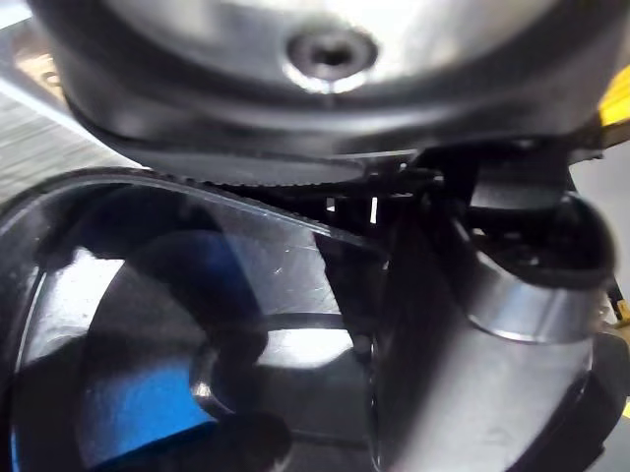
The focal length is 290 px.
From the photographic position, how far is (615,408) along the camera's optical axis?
0.108 metres

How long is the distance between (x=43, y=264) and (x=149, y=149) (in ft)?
0.215

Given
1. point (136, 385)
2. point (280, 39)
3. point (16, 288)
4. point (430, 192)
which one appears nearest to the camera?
point (280, 39)

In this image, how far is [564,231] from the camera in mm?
44

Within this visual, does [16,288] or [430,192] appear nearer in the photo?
[430,192]

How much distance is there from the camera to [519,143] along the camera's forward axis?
0.049 metres

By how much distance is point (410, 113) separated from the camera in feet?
0.143

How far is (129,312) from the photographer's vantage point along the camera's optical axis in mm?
112

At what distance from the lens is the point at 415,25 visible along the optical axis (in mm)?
36

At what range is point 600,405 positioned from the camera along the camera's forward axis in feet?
0.353

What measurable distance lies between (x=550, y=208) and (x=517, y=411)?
3.4cm

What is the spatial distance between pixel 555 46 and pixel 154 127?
6.0 cm

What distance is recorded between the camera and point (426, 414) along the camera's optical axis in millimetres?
55

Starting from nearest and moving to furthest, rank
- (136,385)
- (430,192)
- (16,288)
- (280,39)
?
(280,39)
(430,192)
(16,288)
(136,385)

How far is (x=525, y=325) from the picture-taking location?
0.042m

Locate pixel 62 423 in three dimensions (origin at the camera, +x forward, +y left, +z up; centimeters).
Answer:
(9.9, 9.2, -6.0)

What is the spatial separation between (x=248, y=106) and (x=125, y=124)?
20mm

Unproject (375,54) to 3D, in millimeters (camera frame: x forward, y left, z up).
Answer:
(37, -6, 25)

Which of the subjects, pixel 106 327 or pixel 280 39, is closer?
pixel 280 39

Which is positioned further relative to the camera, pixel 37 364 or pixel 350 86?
pixel 37 364

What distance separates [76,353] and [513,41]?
0.150 m

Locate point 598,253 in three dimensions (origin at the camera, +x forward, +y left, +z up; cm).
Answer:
(3.9, -3.6, 0.0)

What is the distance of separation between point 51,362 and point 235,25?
4.94 inches
